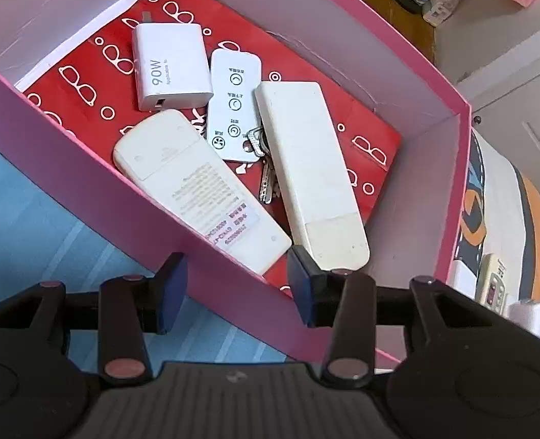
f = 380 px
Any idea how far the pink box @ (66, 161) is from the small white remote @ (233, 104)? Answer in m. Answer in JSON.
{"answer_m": 0.135}
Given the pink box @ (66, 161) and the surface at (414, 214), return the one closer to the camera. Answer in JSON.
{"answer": "pink box @ (66, 161)"}
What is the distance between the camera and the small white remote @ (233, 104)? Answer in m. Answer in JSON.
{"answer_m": 0.251}
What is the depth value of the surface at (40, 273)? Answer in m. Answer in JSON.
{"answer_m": 0.195}
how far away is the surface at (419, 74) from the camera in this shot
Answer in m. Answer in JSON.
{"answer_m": 0.253}
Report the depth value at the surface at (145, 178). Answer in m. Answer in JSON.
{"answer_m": 0.214}
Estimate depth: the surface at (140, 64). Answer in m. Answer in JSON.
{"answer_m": 0.216}
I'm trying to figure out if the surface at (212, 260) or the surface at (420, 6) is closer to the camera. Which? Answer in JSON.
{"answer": "surface at (212, 260)"}
